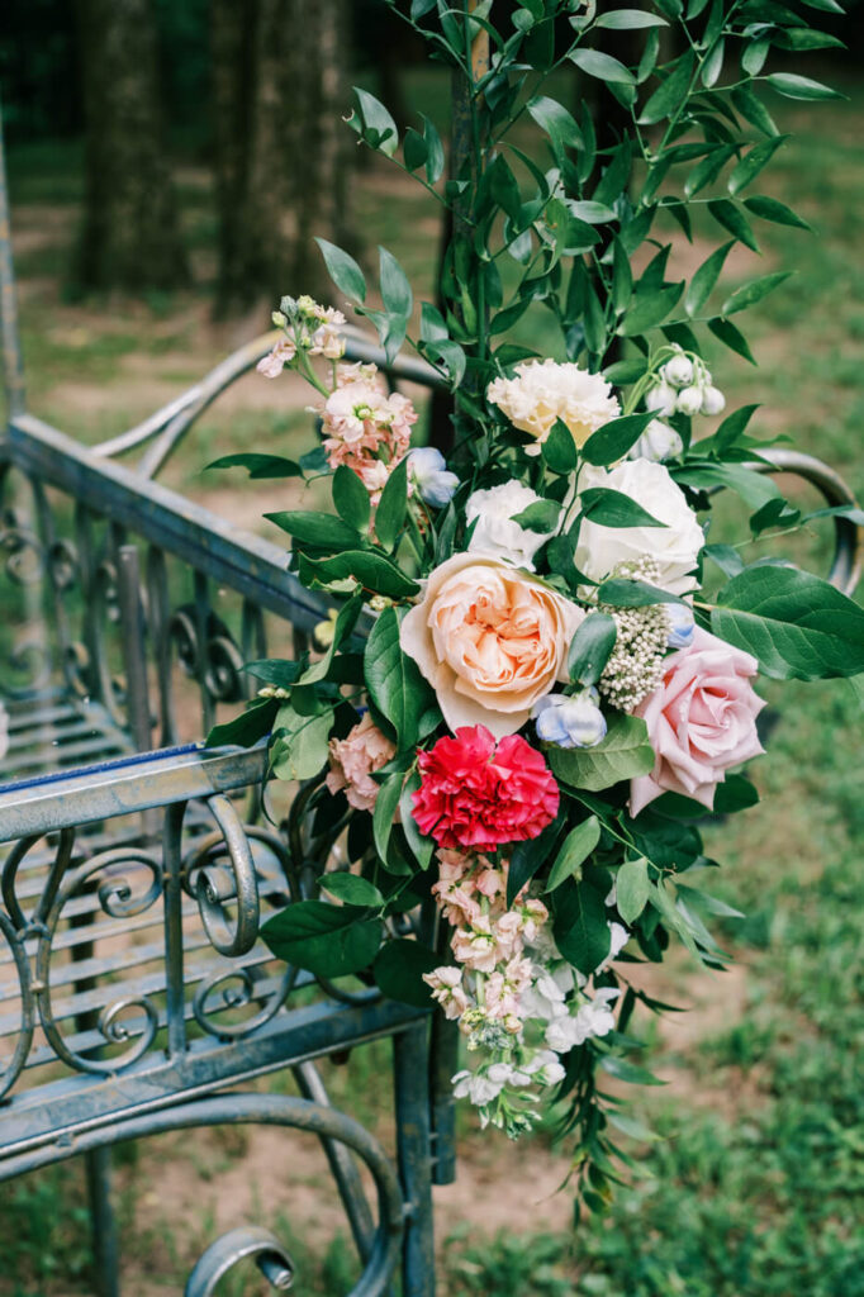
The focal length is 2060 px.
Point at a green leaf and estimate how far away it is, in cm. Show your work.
Pixel: (394, 680)
Edges: (379, 614), (413, 746)
Size in the image = sqrt((413 - 379)^2 + (746 - 614)^2) = 136 px
Actual size: about 6.1 cm
Depth = focal length * actual size / size in the image = 2060 * 6.1 / 136 = 92.4 cm
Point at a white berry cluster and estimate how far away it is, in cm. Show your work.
Pixel: (636, 644)
Edges: (627, 711), (646, 555)
Size in the image = sqrt((646 - 627)^2 + (711 - 555)^2) = 157 px
Actual size: about 7.1 cm
Depth = focal length * actual size / size in the image = 2060 * 7.1 / 157 = 93.2 cm
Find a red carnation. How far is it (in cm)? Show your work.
Pixel: (484, 792)
Edges: (417, 792), (558, 793)
Size in the image = sqrt((558 - 417)^2 + (793 - 792)^2) = 141 px
Actual size: about 6.3 cm
Depth = focal length * actual size / size in the image = 2060 * 6.3 / 141 = 92.0 cm
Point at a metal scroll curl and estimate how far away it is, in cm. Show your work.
Pixel: (115, 904)
Edges: (95, 1073), (113, 850)
Size in the image = sqrt((113 - 95)^2 + (1073 - 850)^2) = 224 px
Actual size: about 11.2 cm
Depth = focal length * actual size / size in the image = 2060 * 11.2 / 224 = 103.0 cm
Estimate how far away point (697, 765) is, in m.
0.929
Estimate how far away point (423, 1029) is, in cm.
115.2
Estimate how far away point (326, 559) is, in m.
0.933
